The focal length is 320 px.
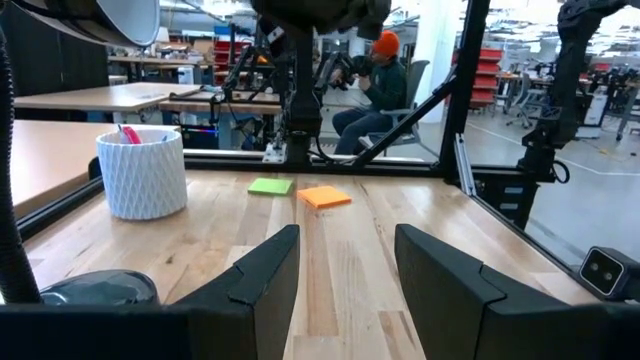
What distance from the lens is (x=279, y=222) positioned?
52.7 cm

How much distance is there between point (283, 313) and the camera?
3.14 inches

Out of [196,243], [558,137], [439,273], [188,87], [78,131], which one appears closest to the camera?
[439,273]

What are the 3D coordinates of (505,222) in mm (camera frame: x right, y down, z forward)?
(326, 71, 571)

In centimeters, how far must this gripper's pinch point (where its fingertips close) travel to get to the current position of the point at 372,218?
46.2

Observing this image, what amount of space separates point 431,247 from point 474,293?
2.4cm

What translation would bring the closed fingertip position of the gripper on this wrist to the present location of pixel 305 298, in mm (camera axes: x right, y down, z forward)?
(-28, 109, 249)

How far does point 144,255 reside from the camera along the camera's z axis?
0.42 m

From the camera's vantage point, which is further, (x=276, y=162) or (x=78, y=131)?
(x=78, y=131)

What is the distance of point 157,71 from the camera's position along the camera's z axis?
4.09m

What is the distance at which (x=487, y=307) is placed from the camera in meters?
0.06

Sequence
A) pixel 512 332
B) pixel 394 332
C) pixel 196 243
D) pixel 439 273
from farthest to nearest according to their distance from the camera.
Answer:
pixel 196 243, pixel 394 332, pixel 439 273, pixel 512 332

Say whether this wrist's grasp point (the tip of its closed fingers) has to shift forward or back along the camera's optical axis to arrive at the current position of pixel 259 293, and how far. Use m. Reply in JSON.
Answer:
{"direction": "back", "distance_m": 0.048}

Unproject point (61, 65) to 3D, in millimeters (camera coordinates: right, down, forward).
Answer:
(-1858, -836, 2284)

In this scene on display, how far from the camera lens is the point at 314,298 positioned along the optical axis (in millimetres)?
359

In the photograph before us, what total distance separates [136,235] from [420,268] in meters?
0.48

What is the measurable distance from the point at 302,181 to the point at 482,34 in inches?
19.54

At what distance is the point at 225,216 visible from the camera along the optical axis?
536 millimetres

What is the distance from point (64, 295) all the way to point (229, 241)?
20.4 centimetres

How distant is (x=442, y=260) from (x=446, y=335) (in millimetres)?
17

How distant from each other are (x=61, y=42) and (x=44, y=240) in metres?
2.58

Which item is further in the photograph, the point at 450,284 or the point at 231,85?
the point at 231,85

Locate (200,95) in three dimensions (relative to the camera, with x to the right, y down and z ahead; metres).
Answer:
(-0.922, -0.661, 2.447)

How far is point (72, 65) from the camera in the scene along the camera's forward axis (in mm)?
2380

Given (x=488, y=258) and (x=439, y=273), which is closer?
(x=439, y=273)

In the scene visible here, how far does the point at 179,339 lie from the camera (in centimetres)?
3.6

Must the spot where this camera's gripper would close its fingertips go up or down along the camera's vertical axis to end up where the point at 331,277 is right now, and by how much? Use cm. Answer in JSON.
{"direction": "down", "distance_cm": 9.7}
